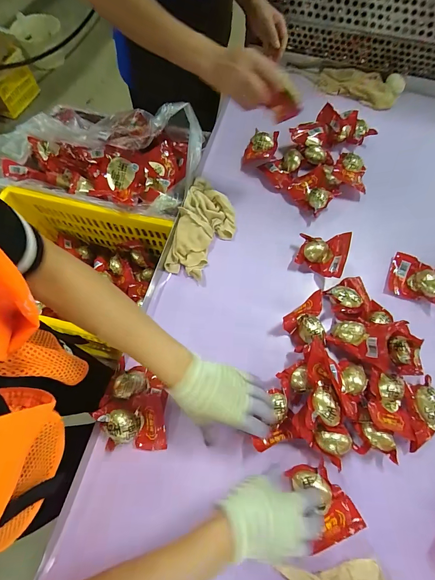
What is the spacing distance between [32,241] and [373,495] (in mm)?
706

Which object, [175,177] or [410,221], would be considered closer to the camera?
[175,177]

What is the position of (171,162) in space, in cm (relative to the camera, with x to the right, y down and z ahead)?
(-11.7, -32.3, 72.7)

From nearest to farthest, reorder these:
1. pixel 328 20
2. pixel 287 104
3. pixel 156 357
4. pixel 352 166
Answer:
pixel 156 357 < pixel 287 104 < pixel 352 166 < pixel 328 20

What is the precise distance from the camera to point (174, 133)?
2.542ft

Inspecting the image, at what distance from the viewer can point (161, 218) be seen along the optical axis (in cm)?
67.2

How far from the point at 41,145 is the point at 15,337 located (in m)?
0.668

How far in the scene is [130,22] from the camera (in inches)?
19.00

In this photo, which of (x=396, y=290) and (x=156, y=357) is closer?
(x=156, y=357)

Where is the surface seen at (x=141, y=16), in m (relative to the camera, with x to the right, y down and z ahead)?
(-0.124, -0.444, 0.465)

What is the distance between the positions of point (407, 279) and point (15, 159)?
0.955 m

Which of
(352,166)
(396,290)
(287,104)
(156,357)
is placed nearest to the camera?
(156,357)

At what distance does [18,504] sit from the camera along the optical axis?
1.169ft

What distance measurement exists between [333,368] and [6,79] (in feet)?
6.920

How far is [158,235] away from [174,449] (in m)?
0.477

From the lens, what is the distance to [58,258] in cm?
31.9

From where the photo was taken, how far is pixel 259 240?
2.501 ft

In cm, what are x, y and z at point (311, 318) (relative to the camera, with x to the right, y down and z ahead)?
(17.4, 5.3, 52.8)

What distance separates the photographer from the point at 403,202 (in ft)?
2.750

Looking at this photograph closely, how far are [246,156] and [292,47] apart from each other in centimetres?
41.6

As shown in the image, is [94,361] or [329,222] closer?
[94,361]

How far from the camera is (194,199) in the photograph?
626 mm

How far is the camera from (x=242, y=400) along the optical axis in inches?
15.35
